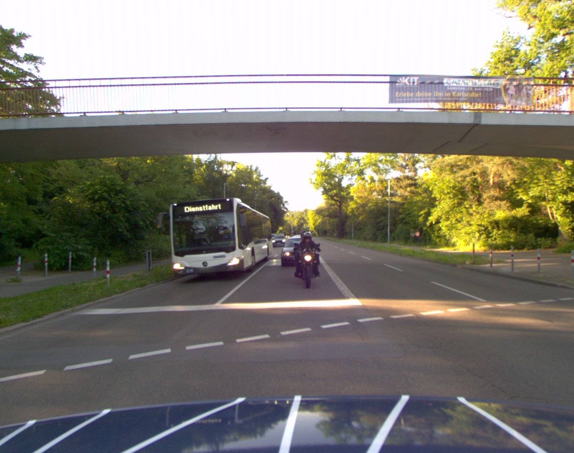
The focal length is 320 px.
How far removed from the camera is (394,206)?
154ft

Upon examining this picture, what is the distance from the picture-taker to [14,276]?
14.1 metres

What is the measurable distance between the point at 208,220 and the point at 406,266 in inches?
402

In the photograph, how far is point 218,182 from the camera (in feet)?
162

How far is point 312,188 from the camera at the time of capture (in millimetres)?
77609

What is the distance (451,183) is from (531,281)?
1642 centimetres

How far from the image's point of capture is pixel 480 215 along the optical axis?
23.5m

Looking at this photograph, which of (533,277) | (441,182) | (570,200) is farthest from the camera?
(441,182)

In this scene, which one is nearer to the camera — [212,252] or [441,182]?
[212,252]

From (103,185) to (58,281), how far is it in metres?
7.15

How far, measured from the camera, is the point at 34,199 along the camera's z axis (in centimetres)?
2623

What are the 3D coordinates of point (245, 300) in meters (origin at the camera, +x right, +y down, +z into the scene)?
(-1.05, 1.94, 8.25)

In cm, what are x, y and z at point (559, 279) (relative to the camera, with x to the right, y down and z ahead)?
(901, 175, 1009)

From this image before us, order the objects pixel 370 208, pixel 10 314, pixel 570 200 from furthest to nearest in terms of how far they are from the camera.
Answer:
pixel 370 208 → pixel 570 200 → pixel 10 314

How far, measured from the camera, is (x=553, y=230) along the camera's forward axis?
21.7 metres

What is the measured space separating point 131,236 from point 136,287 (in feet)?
27.6

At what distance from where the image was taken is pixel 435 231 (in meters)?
29.4

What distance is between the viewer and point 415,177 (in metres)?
41.7

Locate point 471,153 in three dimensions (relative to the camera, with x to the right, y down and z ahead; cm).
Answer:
(782, -305, 1323)

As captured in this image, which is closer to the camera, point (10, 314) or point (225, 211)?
point (10, 314)

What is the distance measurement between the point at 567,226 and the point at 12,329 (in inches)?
1101

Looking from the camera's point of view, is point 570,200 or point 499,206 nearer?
point 570,200

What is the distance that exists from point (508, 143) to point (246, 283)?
11030 millimetres
